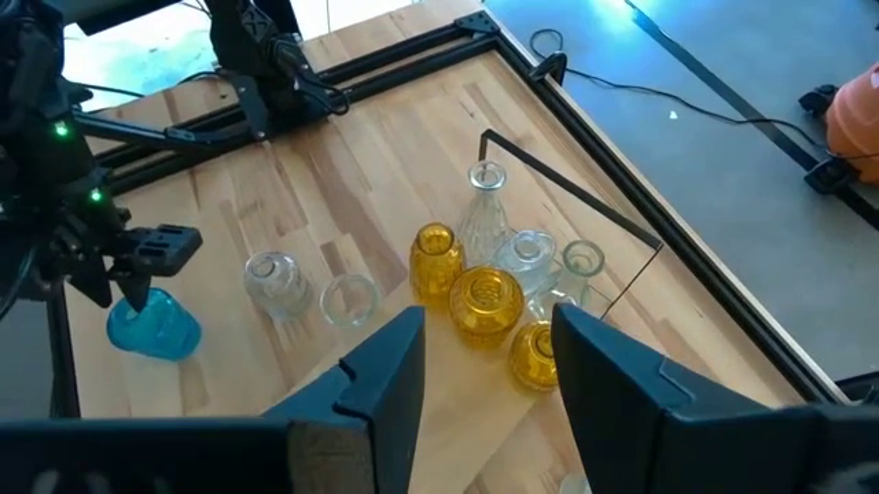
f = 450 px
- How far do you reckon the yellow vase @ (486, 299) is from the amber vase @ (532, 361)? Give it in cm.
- 6.7 cm
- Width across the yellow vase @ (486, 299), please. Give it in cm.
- 6.9 cm
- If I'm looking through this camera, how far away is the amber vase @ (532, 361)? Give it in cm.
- 39.0 cm
